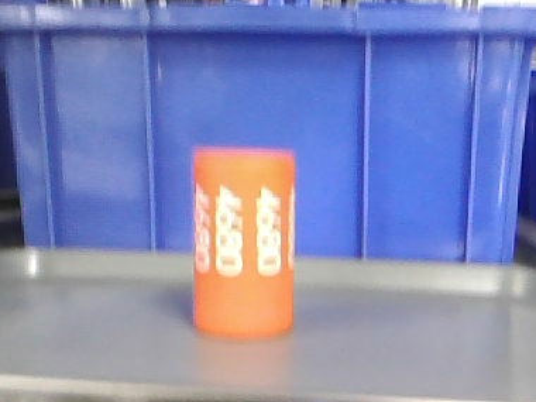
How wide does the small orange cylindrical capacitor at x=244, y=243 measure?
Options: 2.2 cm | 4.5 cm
4.5 cm

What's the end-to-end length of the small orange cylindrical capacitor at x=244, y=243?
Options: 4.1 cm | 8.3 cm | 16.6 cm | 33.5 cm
8.3 cm

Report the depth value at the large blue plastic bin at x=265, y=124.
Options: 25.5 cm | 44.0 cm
44.0 cm

